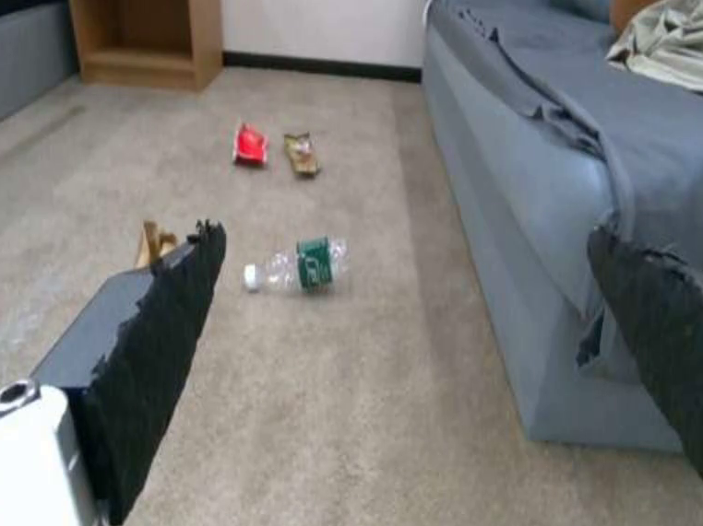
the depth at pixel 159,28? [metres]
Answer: 1.779 meters
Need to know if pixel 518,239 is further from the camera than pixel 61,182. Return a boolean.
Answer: false
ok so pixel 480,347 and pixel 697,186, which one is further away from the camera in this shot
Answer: pixel 480,347
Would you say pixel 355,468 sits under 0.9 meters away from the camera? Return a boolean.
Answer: true
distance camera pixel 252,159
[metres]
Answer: 1.188 meters
